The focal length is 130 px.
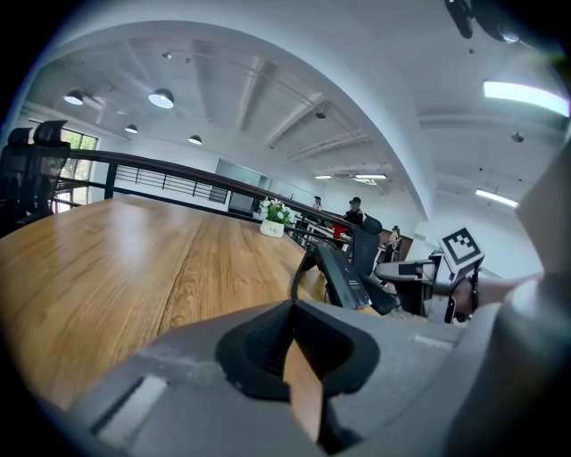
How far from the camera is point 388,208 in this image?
3.981 m

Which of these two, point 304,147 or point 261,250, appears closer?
point 261,250

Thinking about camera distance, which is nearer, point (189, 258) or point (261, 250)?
point (189, 258)

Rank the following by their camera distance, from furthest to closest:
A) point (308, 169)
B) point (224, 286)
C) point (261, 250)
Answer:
point (308, 169) → point (261, 250) → point (224, 286)

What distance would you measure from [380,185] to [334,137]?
95.76 inches

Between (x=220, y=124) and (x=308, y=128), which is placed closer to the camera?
(x=308, y=128)

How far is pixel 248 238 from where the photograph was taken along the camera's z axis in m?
0.537

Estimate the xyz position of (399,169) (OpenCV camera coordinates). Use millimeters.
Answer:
(1776, -997, 1678)

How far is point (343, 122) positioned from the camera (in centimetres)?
239.6

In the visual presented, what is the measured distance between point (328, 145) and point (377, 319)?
14.597 ft

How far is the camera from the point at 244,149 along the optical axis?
4.599 metres

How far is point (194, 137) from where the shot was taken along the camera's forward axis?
140.98 inches

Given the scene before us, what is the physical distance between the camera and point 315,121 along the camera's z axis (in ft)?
9.513

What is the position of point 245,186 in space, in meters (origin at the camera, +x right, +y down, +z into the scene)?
(-0.266, -0.282, 0.811)

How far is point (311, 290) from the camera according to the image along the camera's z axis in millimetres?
333

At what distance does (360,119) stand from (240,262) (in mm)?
1806

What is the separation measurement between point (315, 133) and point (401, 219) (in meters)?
3.816

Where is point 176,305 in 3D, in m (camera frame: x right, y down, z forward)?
(-0.167, 0.111, 0.152)

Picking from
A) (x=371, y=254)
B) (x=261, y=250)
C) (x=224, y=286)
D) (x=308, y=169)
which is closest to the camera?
(x=224, y=286)

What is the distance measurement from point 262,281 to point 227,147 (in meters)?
5.656

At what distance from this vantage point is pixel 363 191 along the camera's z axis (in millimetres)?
4628

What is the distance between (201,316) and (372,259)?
1577 millimetres

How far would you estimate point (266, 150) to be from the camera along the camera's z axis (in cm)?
488.6
